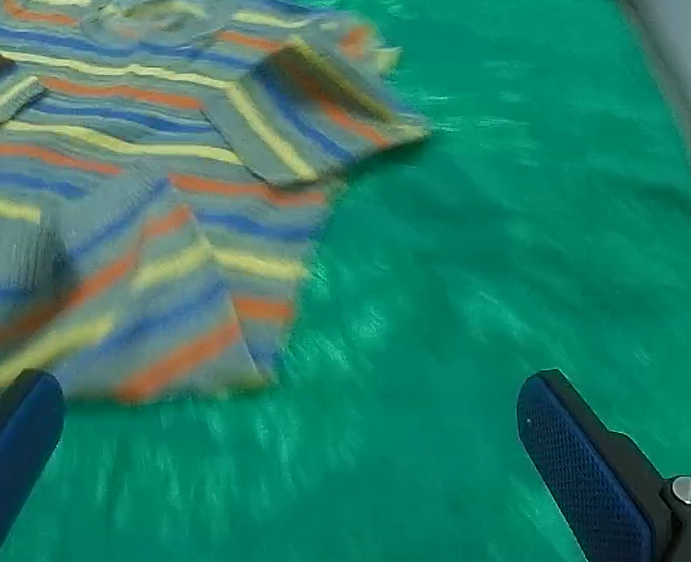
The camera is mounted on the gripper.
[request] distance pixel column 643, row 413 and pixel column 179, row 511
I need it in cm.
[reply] Approximately 25 cm.
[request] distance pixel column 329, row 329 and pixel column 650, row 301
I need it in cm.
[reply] Approximately 21 cm.
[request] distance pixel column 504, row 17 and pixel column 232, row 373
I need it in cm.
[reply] Approximately 43 cm.
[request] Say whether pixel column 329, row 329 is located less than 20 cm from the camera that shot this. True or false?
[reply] False.
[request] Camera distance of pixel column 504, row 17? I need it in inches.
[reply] Roughly 18 in from the viewpoint.
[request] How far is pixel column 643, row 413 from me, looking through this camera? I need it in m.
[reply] 0.27 m.
